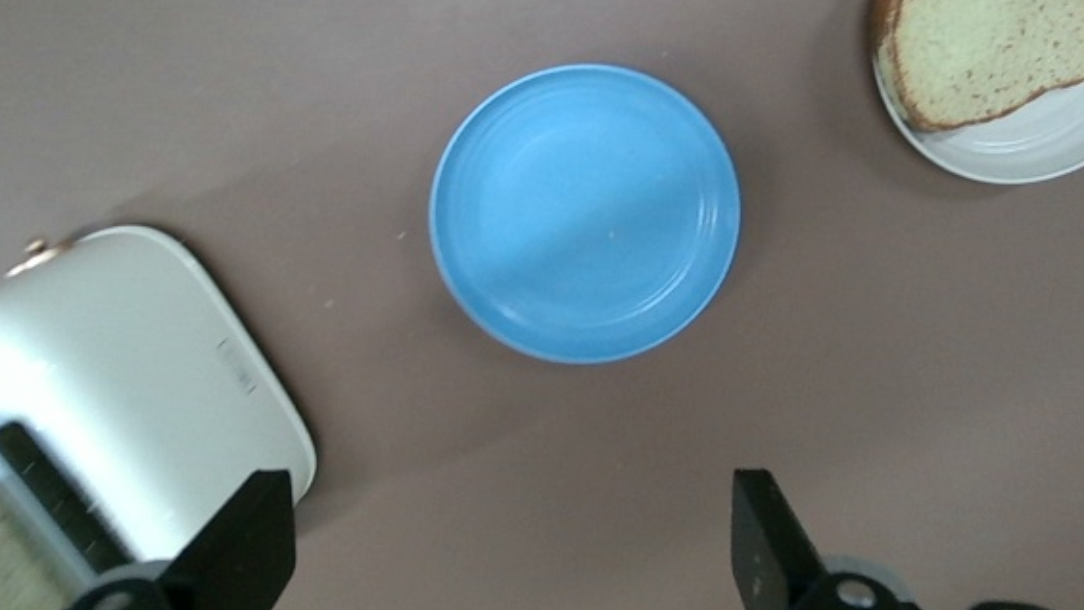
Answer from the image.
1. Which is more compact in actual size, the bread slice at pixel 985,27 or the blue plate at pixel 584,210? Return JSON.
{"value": "bread slice"}
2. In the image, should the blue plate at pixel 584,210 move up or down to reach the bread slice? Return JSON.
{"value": "up"}
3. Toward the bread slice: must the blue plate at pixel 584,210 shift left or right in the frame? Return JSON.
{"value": "right"}
